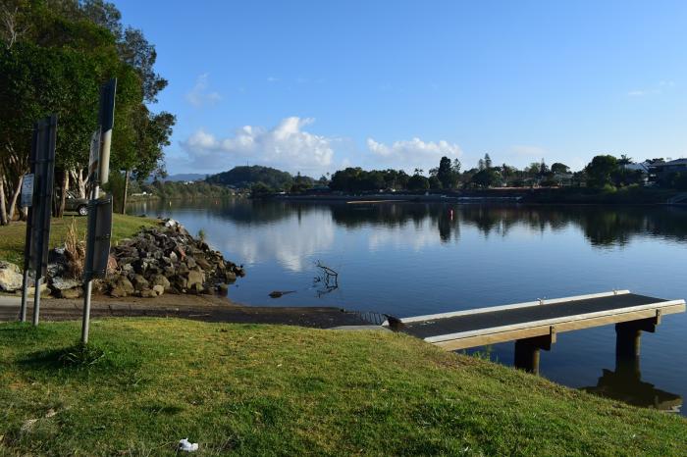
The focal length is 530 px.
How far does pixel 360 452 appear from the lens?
4.62 meters

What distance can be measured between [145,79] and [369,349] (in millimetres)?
38929

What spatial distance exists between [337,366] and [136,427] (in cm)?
300

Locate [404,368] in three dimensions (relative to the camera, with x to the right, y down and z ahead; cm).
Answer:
(88, 202, 762)

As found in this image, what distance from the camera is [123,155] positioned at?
103ft

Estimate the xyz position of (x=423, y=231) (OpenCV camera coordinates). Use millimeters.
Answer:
(7987, 343, 52844)

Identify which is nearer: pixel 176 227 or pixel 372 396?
pixel 372 396

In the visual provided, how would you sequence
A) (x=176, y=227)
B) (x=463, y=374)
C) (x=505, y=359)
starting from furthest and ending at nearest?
(x=176, y=227)
(x=505, y=359)
(x=463, y=374)

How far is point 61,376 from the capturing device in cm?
616

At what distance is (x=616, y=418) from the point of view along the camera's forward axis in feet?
21.0

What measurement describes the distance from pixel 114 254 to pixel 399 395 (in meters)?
18.4

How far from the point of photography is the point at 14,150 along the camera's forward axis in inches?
1020

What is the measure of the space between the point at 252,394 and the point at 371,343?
3845 mm

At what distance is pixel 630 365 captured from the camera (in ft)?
50.0

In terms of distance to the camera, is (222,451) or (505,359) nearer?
(222,451)

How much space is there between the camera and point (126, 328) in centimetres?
899

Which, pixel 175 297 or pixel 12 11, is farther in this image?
pixel 12 11

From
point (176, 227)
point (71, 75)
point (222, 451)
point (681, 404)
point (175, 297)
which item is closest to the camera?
point (222, 451)

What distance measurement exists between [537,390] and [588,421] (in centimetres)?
141

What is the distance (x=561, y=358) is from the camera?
15.5 m

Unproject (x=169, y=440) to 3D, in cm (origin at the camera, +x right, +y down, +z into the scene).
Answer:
(-154, 188, 468)

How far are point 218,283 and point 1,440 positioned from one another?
67.7 ft

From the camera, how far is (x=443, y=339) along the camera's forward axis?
40.4 feet
